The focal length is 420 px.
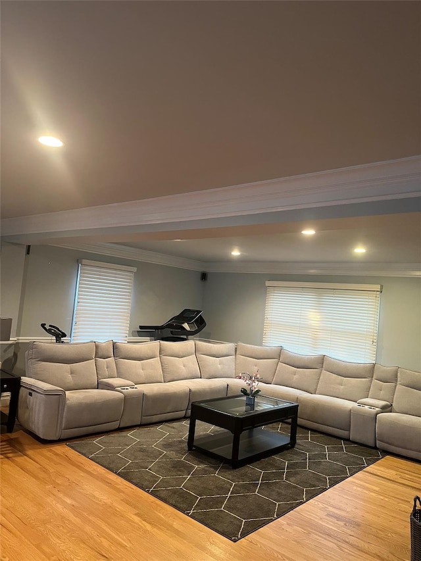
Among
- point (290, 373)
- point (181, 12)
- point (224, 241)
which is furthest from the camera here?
point (290, 373)

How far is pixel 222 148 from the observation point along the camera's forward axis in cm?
252

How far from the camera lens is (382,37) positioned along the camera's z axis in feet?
4.63

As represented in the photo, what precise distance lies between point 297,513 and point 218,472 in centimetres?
93

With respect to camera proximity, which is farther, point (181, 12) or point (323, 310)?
point (323, 310)

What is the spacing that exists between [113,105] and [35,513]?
2800 millimetres

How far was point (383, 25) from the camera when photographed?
1352 millimetres

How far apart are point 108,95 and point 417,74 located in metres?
1.32

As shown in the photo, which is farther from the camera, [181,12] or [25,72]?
[25,72]

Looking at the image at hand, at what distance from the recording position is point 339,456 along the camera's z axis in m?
4.82

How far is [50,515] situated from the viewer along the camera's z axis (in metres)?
3.01

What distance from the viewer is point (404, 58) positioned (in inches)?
59.6

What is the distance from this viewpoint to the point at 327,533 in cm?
310

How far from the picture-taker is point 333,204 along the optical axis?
274 cm

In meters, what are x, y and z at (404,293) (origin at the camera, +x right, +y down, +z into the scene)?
(2.90, 0.20, 6.30)

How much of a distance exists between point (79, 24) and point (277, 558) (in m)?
3.10

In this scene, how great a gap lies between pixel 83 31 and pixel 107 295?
5.76 meters

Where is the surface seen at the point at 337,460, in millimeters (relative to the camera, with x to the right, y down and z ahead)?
(1416, 1997, 4703)

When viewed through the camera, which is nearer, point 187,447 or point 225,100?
point 225,100

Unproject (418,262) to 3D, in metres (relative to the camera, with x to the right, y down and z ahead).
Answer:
(2.95, -0.26, 6.02)

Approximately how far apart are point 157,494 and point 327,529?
4.43ft

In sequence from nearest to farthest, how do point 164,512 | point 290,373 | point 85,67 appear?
point 85,67
point 164,512
point 290,373

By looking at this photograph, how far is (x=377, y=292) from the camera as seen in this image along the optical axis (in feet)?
21.5
